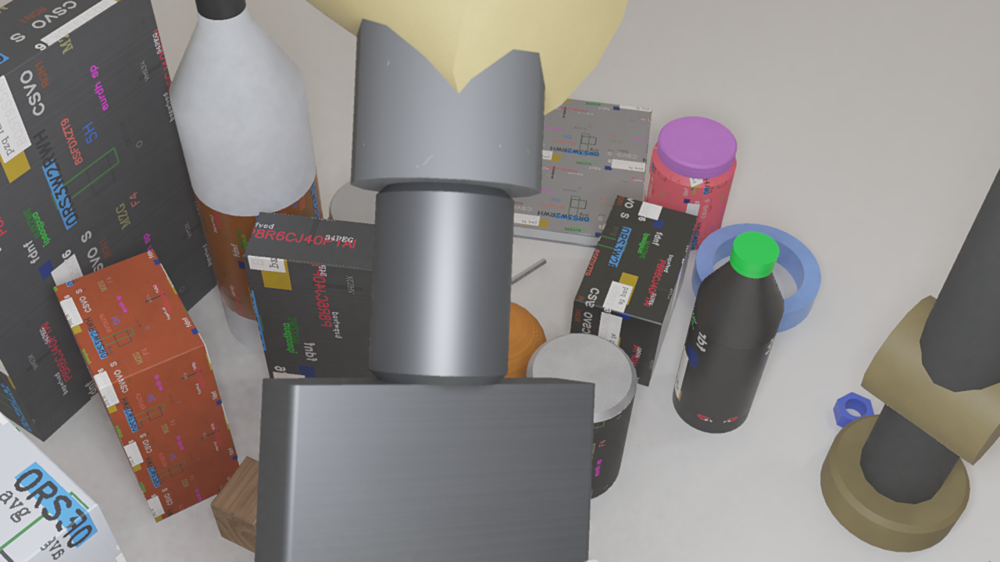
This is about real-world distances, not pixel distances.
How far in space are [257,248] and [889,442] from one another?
0.43 m

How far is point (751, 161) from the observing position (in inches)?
40.59

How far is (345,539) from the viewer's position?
11.75 inches

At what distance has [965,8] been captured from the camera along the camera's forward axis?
1207 millimetres

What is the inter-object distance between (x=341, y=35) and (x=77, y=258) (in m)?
0.48

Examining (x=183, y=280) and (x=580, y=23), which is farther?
(x=183, y=280)

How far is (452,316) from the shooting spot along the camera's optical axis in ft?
1.01

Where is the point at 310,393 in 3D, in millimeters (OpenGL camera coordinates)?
(-51, -30, -293)

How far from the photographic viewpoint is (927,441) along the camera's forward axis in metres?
0.70

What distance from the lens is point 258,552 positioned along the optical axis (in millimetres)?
306

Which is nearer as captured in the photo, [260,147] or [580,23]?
[580,23]

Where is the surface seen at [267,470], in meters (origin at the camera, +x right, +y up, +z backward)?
(-0.064, -0.053, -0.302)

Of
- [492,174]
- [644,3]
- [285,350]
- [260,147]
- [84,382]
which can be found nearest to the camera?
[492,174]

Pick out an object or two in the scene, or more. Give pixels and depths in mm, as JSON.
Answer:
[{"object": "jar", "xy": [693, 172], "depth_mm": 879}, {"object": "nut", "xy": [851, 403], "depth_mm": 841}]

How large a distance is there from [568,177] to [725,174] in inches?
6.13

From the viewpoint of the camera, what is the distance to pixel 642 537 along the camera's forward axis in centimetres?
76.8

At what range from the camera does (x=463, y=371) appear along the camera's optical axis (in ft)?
1.01

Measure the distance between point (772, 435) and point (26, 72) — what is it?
0.57 metres
